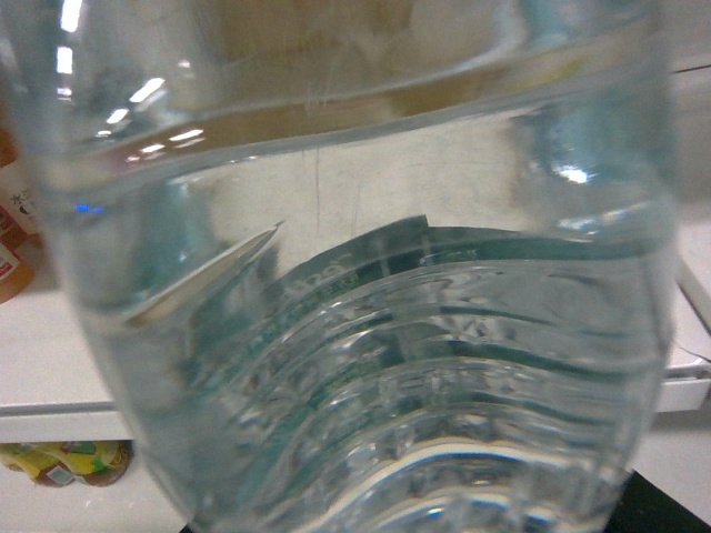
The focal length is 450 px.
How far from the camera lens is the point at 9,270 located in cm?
48.7

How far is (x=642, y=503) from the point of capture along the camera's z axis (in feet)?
0.23

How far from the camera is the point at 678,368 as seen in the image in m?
0.25

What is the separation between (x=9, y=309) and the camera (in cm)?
47.7

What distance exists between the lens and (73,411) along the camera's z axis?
1.132 feet

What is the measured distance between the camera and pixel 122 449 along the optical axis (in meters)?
0.58

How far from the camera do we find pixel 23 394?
1.225ft

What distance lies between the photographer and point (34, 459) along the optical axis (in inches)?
22.55

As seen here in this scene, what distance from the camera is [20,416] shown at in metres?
0.36
